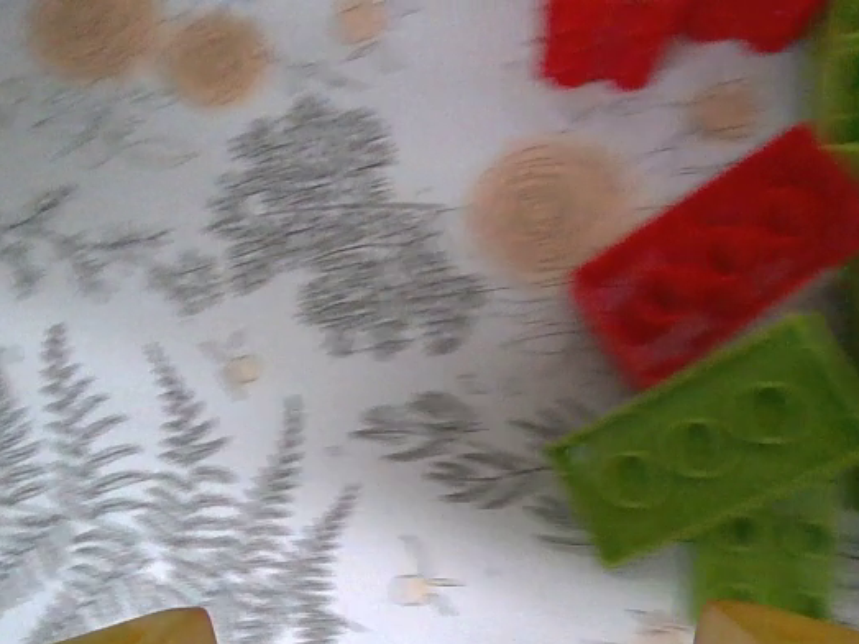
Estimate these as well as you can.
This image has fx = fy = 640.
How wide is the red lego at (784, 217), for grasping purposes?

About 31mm

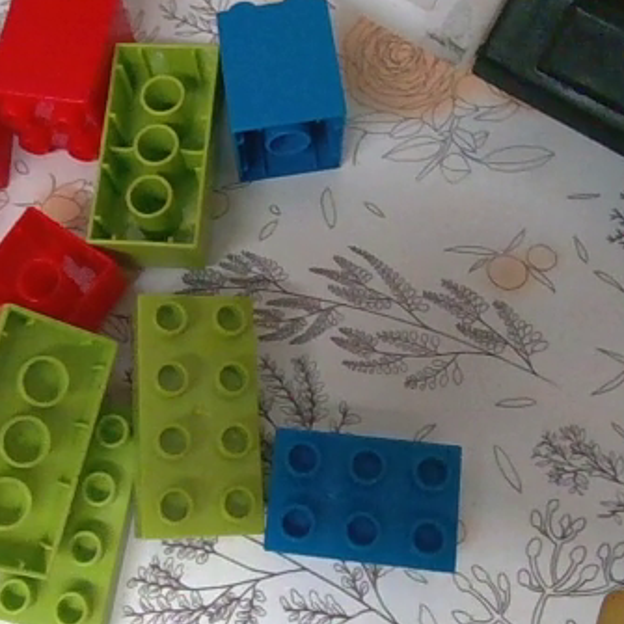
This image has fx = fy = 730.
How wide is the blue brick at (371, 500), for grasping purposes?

About 31mm

